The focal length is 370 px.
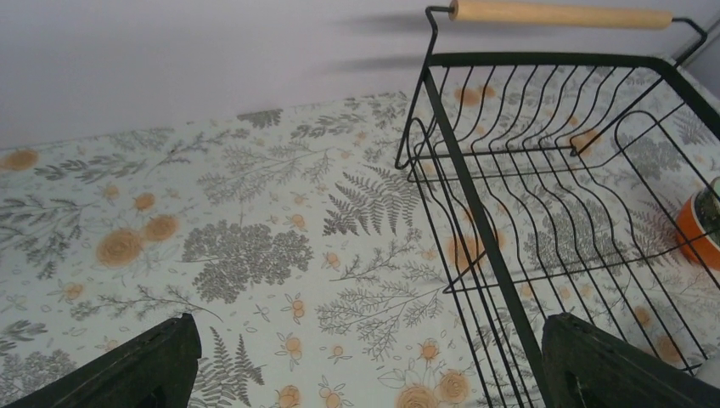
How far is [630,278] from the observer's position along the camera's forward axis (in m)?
0.439

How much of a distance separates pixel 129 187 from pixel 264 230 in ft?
0.508

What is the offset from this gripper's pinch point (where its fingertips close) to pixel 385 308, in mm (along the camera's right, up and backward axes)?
(23, -72, -278)

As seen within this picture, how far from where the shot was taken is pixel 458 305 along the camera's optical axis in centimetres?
38.6

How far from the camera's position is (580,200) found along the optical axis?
49.1cm

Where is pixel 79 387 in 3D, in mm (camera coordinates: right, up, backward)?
(-47, -30, -60)

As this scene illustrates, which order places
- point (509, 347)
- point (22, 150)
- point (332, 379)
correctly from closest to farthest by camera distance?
1. point (332, 379)
2. point (509, 347)
3. point (22, 150)

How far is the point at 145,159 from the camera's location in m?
0.418

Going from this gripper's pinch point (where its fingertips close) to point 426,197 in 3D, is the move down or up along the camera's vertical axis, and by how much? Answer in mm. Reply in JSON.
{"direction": "up", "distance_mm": 41}

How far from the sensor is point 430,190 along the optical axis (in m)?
0.451

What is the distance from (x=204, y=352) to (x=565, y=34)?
2.133 feet

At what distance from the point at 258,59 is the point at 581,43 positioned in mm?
524

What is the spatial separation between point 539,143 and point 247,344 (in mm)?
469

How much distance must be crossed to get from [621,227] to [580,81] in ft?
0.961

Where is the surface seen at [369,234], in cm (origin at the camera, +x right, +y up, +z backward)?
(0.9, -3.5, -41.5)

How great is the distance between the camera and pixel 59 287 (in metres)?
0.334

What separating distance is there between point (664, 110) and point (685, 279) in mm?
335

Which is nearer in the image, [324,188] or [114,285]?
[114,285]

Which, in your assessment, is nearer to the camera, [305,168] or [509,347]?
[509,347]

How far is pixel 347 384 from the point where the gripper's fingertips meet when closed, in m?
0.270

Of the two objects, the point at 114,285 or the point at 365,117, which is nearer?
the point at 114,285

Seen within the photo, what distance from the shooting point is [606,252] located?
45.3 centimetres

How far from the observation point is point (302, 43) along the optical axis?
417 millimetres

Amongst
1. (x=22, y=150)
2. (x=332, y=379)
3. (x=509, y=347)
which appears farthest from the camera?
(x=22, y=150)

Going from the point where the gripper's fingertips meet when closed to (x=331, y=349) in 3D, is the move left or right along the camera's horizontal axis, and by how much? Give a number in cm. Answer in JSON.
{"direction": "left", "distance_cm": 3.0}

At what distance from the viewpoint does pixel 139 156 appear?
41.8 cm

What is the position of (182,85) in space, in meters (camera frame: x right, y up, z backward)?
(-0.201, 0.131, -0.409)
